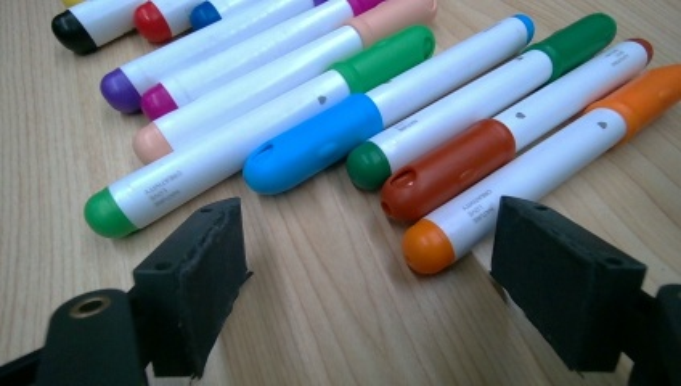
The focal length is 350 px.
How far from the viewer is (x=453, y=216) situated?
0.089 meters

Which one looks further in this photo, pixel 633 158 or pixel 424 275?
pixel 633 158

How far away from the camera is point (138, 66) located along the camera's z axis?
109 mm

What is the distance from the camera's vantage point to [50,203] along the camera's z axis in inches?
4.34

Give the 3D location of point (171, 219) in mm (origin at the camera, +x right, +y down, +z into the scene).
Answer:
(-47, 7, 97)

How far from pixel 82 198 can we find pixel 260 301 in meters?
0.069

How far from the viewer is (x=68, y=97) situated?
0.132m

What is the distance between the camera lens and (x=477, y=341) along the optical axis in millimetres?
95

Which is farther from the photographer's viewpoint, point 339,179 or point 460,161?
point 339,179

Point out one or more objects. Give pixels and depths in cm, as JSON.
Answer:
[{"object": "blue-capped marker", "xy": [322, 140], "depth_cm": 9.8}]

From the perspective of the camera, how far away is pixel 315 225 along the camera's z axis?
11.0 cm

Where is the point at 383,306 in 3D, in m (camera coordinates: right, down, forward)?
(0.012, 0.032, 0.099)

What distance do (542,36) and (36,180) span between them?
212 millimetres

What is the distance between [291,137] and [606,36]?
0.134 metres

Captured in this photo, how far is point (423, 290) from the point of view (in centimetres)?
10.1

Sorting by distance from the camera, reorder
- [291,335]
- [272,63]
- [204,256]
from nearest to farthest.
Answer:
[204,256] < [291,335] < [272,63]

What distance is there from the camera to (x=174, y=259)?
62 millimetres

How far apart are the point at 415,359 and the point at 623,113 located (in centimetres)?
10.8
